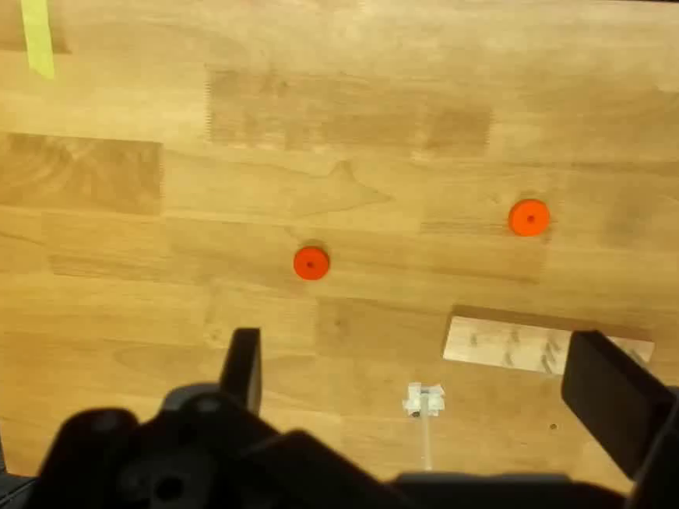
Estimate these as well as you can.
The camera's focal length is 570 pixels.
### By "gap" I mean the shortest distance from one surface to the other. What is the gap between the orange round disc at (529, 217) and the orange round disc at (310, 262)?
7.2 inches

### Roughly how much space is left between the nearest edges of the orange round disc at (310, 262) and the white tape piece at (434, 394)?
6.7 inches

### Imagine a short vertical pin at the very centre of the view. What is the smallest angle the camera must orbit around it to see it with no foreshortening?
70°

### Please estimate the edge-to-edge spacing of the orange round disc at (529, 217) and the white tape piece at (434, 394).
7.8 inches

